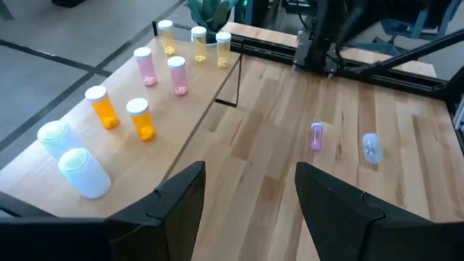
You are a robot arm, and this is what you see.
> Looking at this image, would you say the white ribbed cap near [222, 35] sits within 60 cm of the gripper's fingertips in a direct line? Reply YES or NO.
YES
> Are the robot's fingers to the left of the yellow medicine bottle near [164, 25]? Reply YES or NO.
NO
